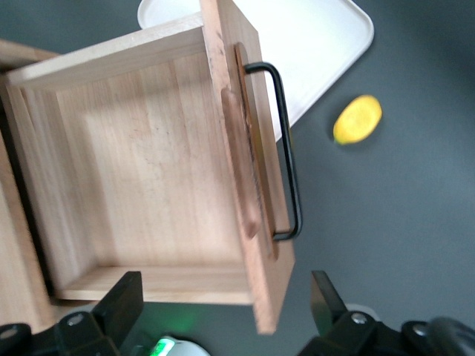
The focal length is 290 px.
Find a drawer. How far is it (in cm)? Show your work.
Pixel: (142, 131)
Endpoints: (32, 201), (277, 159)
Span in pixels = √((277 − 32)² + (201 − 159)²) = 249 px
Physical span ≈ 29.1 cm
Distance from the camera = focal length × physical span ÷ span in pixels = 290 × 29.1 ÷ 249 = 33.9 cm
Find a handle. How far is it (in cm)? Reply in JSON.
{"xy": [251, 68], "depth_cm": 25.1}
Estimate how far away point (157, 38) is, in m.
0.26
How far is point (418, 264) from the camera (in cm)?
48.6
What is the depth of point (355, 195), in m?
0.50
